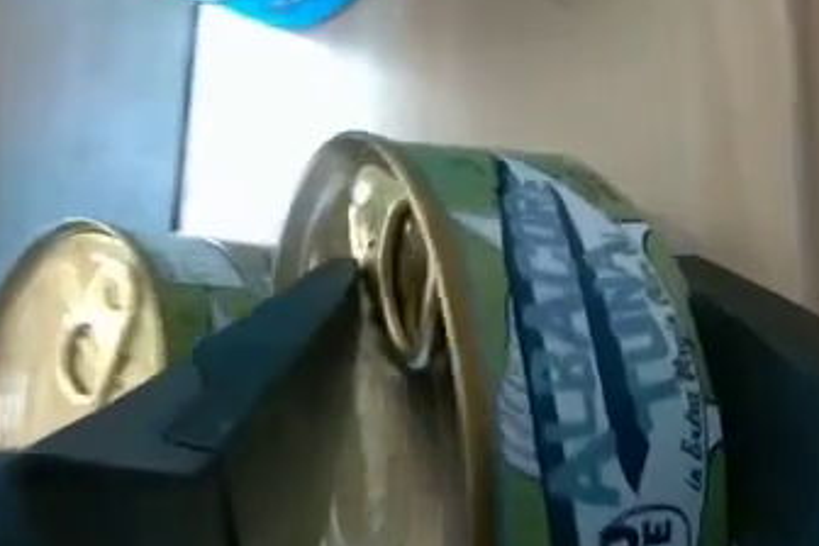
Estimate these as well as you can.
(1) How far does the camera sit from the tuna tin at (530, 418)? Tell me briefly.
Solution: Close to 7.8 centimetres.
